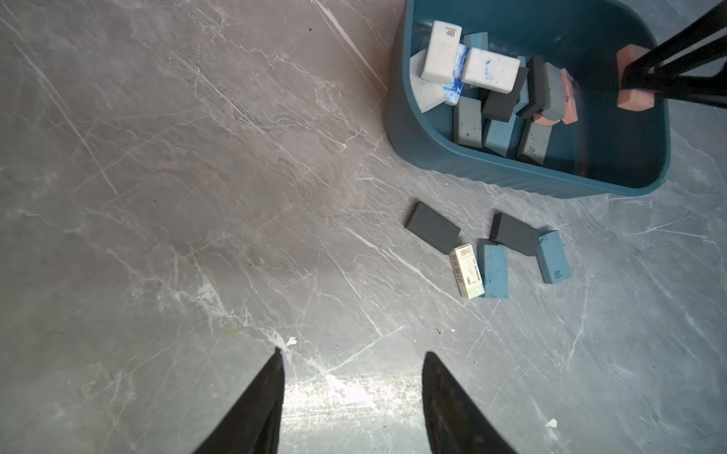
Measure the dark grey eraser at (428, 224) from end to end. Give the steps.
Physical size ≈ 4.8 cm
Edges: (411, 213), (456, 244)
Size in the image = √((456 − 411)² + (244 − 213)²) = 55 px
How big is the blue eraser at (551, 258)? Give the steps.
Physical size ≈ 4.6 cm
Edges: (543, 233), (559, 282)
Size in the image = √((559 − 543)² + (282 − 233)²) = 52 px
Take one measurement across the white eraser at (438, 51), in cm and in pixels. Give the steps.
Physical size ≈ 2.4 cm
Edges: (427, 49), (456, 55)
Size in the image = √((456 − 427)² + (55 − 49)²) = 30 px
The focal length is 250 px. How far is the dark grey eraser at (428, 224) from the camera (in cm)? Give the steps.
Distance = focal length × physical size ÷ size in the image = 250 × 4.8 ÷ 55 = 21.8 cm
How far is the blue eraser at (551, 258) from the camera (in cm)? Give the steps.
Distance = focal length × physical size ÷ size in the image = 250 × 4.6 ÷ 52 = 22.1 cm
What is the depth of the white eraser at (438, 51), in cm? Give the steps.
Distance = focal length × physical size ÷ size in the image = 250 × 2.4 ÷ 30 = 20.0 cm
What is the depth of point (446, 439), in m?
0.074
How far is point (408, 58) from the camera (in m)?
0.165
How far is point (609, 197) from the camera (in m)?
0.282
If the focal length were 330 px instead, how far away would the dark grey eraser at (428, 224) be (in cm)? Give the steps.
Distance = focal length × physical size ÷ size in the image = 330 × 4.8 ÷ 55 = 28.8 cm
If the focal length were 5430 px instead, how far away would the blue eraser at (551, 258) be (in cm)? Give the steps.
Distance = focal length × physical size ÷ size in the image = 5430 × 4.6 ÷ 52 = 480.3 cm
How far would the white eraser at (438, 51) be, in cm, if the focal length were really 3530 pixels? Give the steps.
Distance = focal length × physical size ÷ size in the image = 3530 × 2.4 ÷ 30 = 282.4 cm
